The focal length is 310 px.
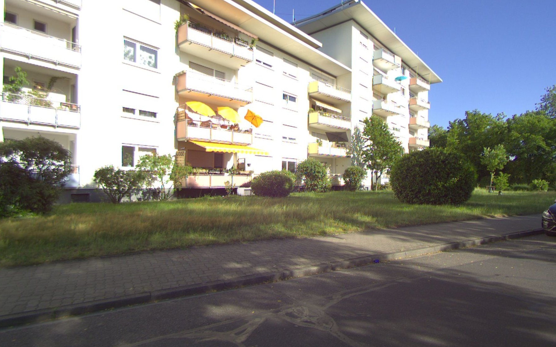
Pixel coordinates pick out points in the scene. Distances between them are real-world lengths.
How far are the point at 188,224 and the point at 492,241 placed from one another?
756cm

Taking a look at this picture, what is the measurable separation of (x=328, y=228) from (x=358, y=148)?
26378 millimetres

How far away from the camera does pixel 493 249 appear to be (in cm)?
679

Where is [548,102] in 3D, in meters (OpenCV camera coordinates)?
(41.33, -10.36, 46.78)

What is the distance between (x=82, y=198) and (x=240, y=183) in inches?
350

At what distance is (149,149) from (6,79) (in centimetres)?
734

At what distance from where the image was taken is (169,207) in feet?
32.5

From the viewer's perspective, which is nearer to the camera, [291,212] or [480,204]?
[291,212]

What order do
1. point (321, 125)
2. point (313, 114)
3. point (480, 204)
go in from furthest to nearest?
1. point (321, 125)
2. point (313, 114)
3. point (480, 204)

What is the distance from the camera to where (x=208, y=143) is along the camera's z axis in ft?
57.6

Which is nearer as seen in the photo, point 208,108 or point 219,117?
point 208,108

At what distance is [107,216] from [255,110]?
17154mm

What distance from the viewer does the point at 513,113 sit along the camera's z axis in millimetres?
44555

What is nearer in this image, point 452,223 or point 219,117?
point 452,223

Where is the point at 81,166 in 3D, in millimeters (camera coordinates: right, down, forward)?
(-9541, -322, 14909)

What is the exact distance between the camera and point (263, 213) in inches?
355

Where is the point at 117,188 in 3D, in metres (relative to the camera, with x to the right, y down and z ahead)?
(-7.01, 0.62, 13.39)

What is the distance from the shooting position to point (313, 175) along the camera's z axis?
25045 millimetres

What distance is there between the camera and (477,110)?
51567 mm

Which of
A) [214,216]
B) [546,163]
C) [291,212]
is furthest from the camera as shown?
[546,163]

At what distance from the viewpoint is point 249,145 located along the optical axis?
20.5 metres

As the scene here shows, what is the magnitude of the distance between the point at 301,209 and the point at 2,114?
12870 millimetres

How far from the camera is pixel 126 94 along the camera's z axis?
16.6 m
